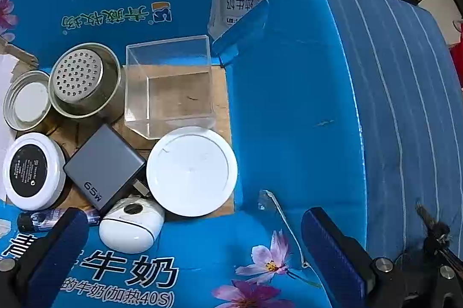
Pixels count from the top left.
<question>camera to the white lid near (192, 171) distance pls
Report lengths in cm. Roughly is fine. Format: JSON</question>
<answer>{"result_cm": 18}</answer>
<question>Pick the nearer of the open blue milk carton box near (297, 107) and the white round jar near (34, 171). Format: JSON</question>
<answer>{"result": "open blue milk carton box"}</answer>
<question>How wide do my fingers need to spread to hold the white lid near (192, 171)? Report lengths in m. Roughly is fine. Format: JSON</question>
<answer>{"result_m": 0.07}</answer>
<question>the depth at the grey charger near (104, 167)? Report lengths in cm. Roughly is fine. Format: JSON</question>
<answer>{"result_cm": 20}</answer>
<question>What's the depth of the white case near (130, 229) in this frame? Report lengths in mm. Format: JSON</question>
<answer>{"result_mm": 175}</answer>
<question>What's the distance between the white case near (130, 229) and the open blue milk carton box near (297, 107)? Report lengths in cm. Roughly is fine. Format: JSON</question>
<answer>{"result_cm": 14}</answer>
